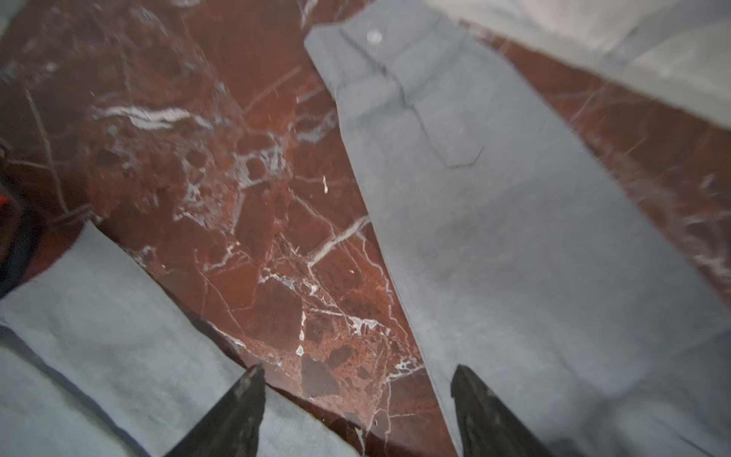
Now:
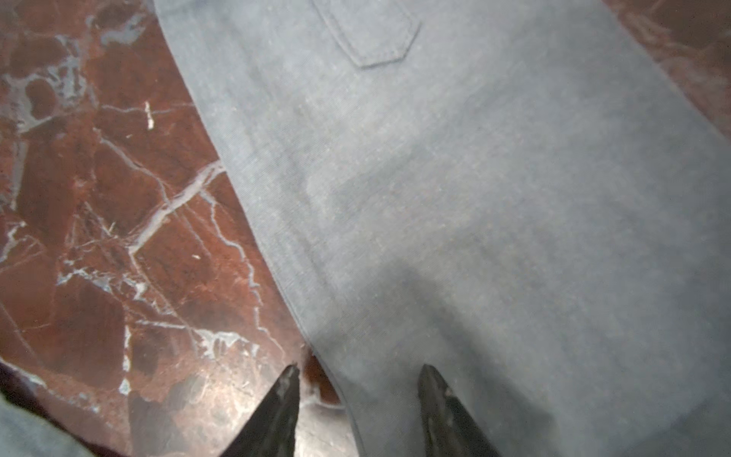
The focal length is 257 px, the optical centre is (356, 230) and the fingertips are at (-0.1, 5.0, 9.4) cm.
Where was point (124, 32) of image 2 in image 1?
[312, 135]
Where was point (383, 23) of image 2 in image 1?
[462, 144]
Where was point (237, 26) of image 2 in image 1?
[378, 136]
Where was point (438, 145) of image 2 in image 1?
[491, 212]
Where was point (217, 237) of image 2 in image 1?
[365, 260]
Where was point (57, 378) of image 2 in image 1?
[254, 342]
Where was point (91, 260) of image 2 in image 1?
[282, 269]
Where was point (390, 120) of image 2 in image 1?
[464, 196]
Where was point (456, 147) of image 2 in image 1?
[501, 214]
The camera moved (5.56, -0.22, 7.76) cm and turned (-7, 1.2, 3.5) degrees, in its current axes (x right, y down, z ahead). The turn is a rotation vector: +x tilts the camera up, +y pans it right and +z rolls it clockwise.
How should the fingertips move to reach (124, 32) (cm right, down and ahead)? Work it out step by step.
Same point in image 1: (312, 135)
Lens distortion: small
Without the rotation = (312, 135) rotated by (7, -1.2, -3.5) degrees = (297, 100)
Shift in x = 297 − 124 = 173 px
Pixels from centre = 297 − 356 = -59 px
Depth = (focal length × move right − pixels from centre × move ahead) / shift = (257 × 5.56 − (-59) × 7.76) / 173 = (1428.92 − (-457.84)) / 173 = 1886.76 / 173 = 10.9 cm
Right of the camera ≈ -9.8 cm
Down from the camera ≈ -7.9 cm
From the fingertips = (right, down, depth) − fingertips = (-9.8, -7.9, 10.9) − (-0.1, 5.0, 9.4) = (-9.7, -12.9, 1.5) cm
Between the fingers? no
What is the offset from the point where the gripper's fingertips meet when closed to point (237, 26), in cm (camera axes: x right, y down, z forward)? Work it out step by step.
Same point in image 1: (378, 136)
Lens distortion: small
Without the rotation = (378, 136) rotated by (7, -1.2, -3.5) degrees = (367, 98)
Shift in x = 367 − 237 = 130 px
Pixels from centre = 367 − 356 = 11 px
Depth = (focal length × move right − pixels from centre × move ahead) / shift = (257 × 5.56 − 11 × 7.76) / 130 = (1428.92 − 85.36) / 130 = 1343.56 / 130 = 10.3 cm
Right of the camera ≈ -4.7 cm
Down from the camera ≈ -7.6 cm
From the fingertips = (right, down, depth) − fingertips = (-4.7, -7.6, 10.3) − (-0.1, 5.0, 9.4) = (-4.6, -12.6, 0.9) cm
Between the fingers? no
